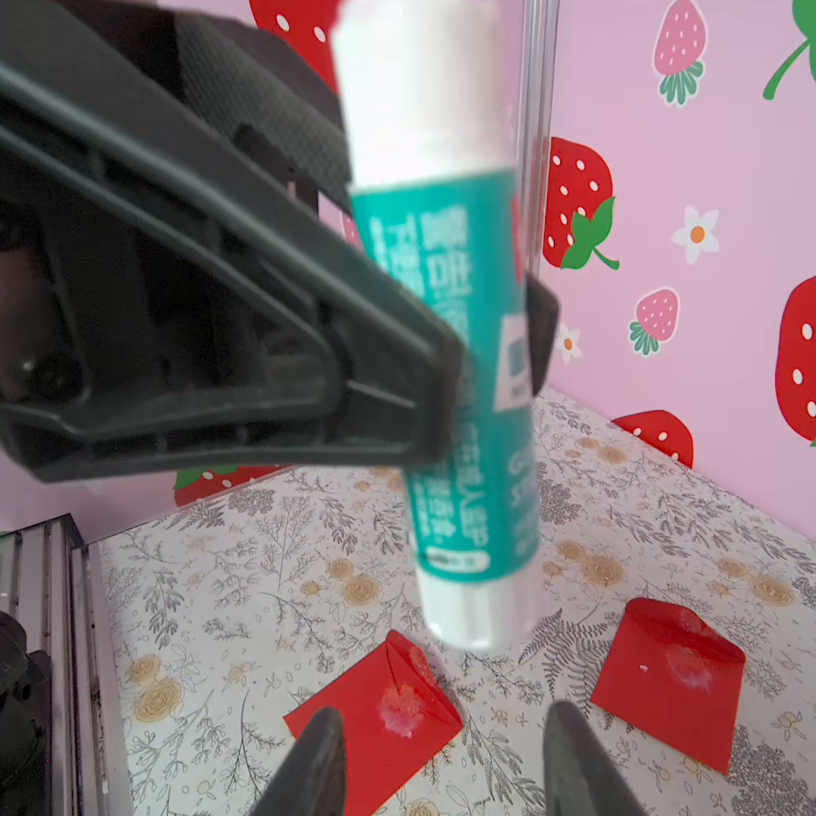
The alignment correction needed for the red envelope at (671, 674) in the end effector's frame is 19.9 centimeters right and 28.7 centimeters down.
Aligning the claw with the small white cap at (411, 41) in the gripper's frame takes 0.4 centimeters left and 9.9 centimeters up.
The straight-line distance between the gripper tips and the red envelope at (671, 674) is 43.9 centimeters.
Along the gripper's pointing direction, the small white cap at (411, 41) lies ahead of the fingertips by 1.2 centimeters.
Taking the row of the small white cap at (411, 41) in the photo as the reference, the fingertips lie below it.
